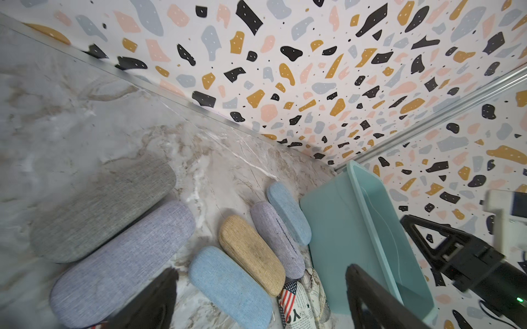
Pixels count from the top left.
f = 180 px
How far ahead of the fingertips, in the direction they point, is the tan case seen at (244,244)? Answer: 6.6 in more.
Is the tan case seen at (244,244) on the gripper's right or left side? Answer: Left for the tan case seen at (244,244).
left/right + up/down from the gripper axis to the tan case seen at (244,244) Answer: Go 1.1 in left and 6.4 in down.
